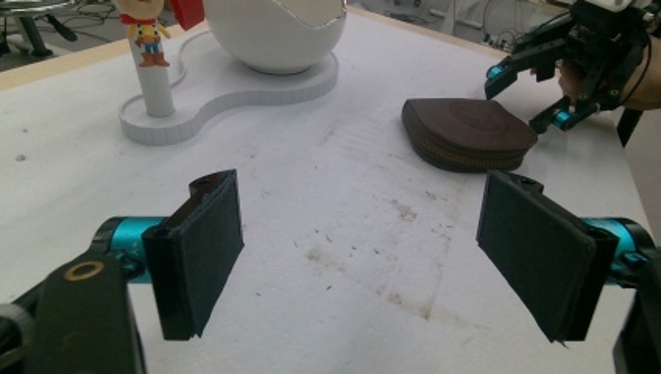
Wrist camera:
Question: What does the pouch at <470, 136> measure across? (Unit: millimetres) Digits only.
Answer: 109

